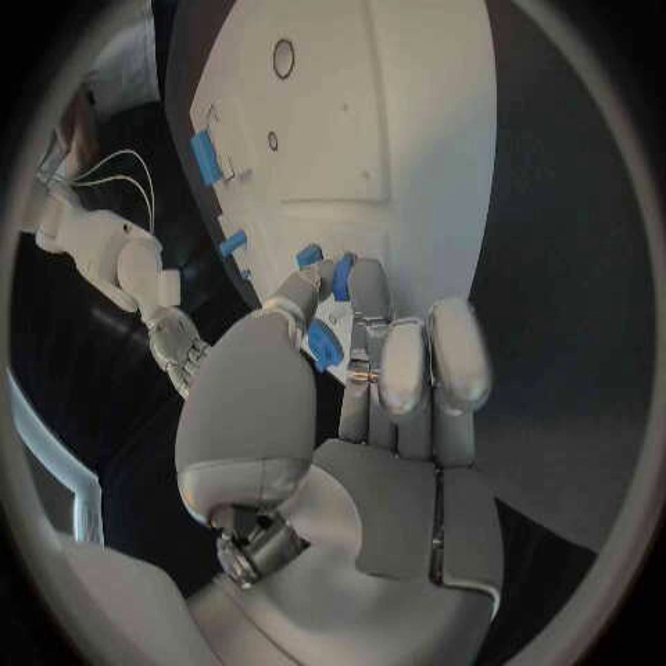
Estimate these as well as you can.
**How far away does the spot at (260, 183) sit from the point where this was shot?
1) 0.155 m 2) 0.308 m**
1) 0.155 m

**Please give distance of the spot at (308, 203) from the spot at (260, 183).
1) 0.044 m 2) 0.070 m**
2) 0.070 m

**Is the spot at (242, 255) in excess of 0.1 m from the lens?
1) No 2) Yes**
2) Yes

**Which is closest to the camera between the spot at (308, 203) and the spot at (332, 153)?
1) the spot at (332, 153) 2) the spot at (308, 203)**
1) the spot at (332, 153)

